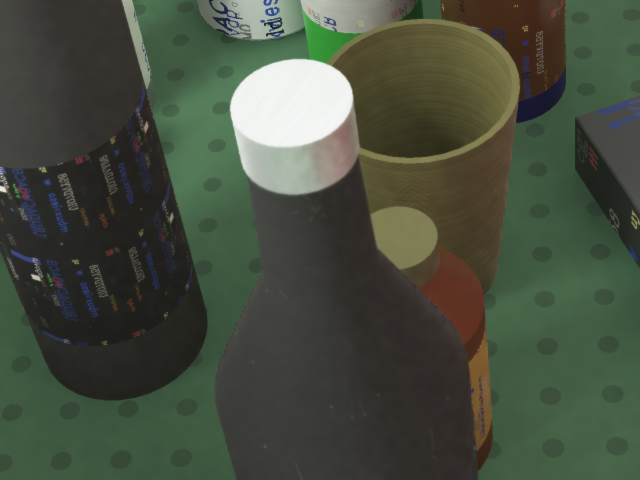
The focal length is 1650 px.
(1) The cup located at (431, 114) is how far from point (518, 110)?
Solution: roughly 8.7cm
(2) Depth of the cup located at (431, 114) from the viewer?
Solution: roughly 72.6cm
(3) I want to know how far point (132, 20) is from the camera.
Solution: roughly 80.0cm
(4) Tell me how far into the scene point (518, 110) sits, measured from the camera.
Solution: roughly 79.9cm
